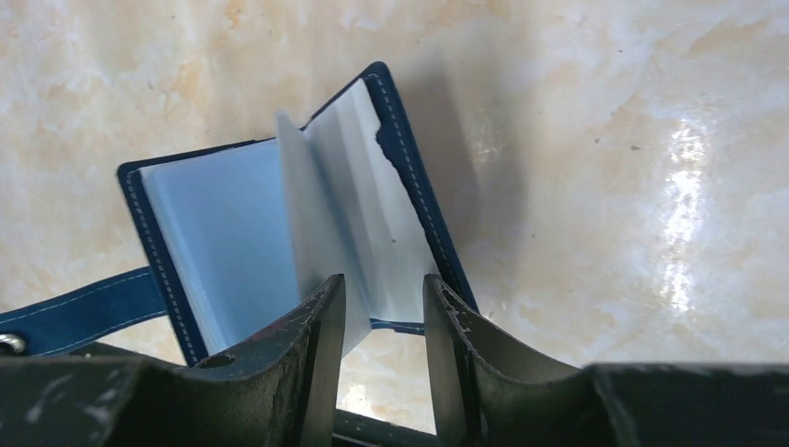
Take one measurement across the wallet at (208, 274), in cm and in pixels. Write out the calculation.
True size ≈ 15.0 cm
Opposite edges: (25, 348), (430, 185)
Apparent size = √((430 − 25)² + (348 − 185)²) = 437 px
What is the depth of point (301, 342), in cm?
8.4
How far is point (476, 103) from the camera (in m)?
0.16
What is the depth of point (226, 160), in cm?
16.2
